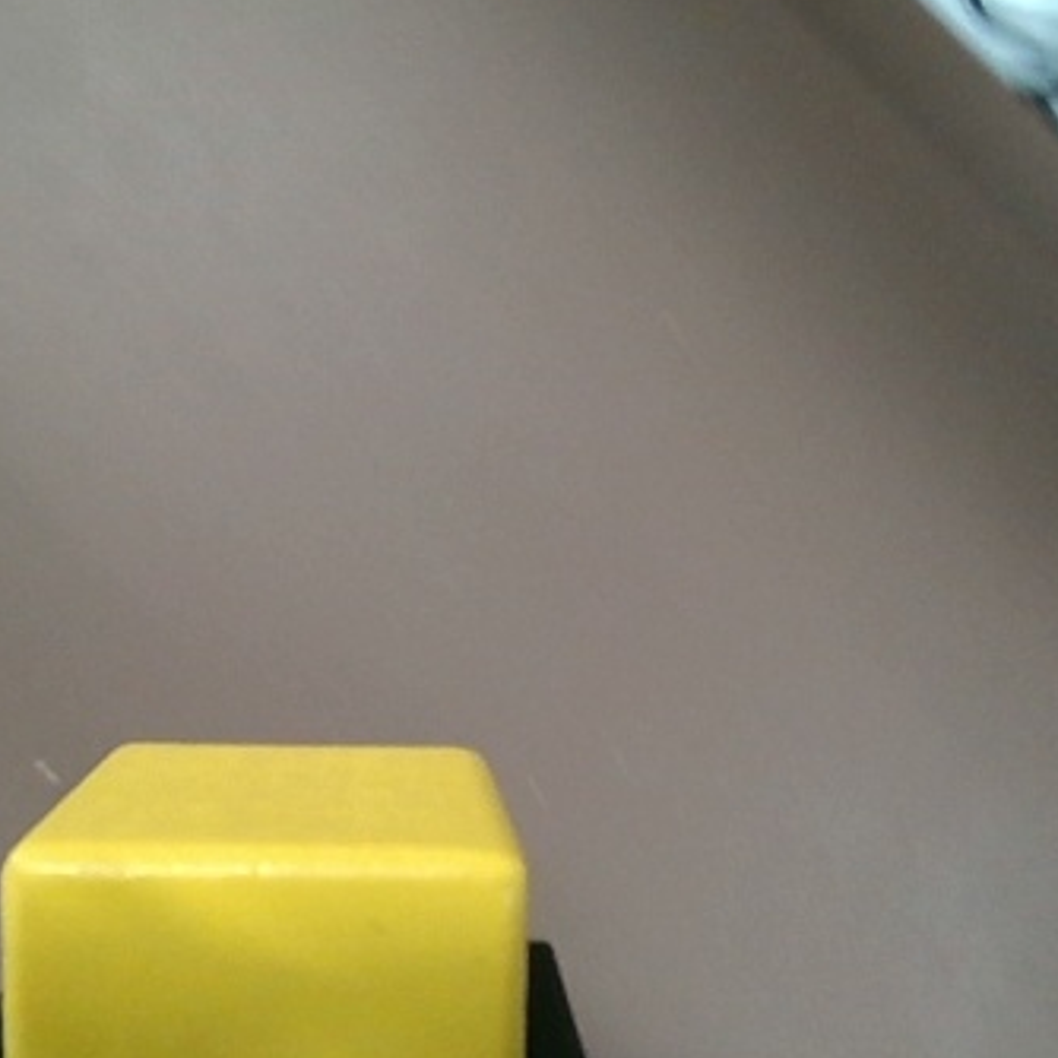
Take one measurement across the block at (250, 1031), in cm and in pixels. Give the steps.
Real size ≈ 5.1 cm
Edges: (4, 1031), (521, 1031)
Apparent size = 521 − 4 = 517 px
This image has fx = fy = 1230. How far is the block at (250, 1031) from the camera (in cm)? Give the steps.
Depth = focal length × real size ÷ apparent size = 1230 × 5.1 ÷ 517 = 12.1 cm
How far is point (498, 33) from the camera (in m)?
0.481
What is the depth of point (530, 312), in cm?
48.2
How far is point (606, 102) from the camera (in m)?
0.482
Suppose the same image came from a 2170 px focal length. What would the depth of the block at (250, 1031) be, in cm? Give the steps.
Depth = focal length × real size ÷ apparent size = 2170 × 5.1 ÷ 517 = 21.4 cm
